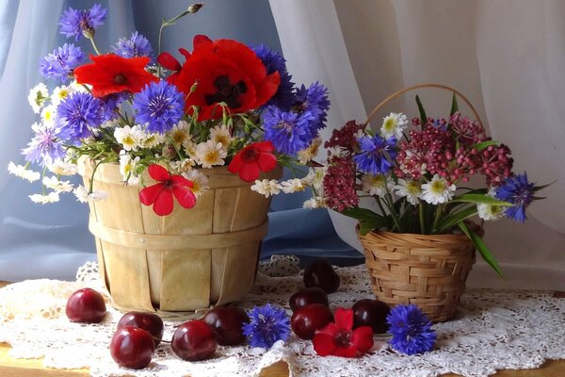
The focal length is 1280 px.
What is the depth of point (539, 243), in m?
1.038
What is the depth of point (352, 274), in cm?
103.5
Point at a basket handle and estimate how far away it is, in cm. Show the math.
Position in the image: (419, 87)
Endpoints: (373, 108), (466, 97)
Apparent span = sqrt((466 - 373)**2 + (108 - 97)**2) = 94 px
Actual span ~ 6.6 cm
Depth = focal length * actual span / apparent span = 1280 * 6.6 / 94 = 89.9 cm
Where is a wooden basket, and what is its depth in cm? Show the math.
Position in the image: (177, 243)
Endpoints: (96, 241), (258, 245)
Apparent span = sqrt((258 - 96)**2 + (245 - 241)**2) = 162 px
Actual span ~ 11.2 cm
Depth = focal length * actual span / apparent span = 1280 * 11.2 / 162 = 88.5 cm
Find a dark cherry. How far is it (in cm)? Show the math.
Position in the image: (144, 323)
Endpoints: (121, 316), (162, 330)
Apparent span = sqrt((162 - 121)**2 + (330 - 316)**2) = 43 px
Actual span ~ 2.8 cm
Depth = focal length * actual span / apparent span = 1280 * 2.8 / 43 = 83.3 cm
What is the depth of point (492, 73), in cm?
101.7
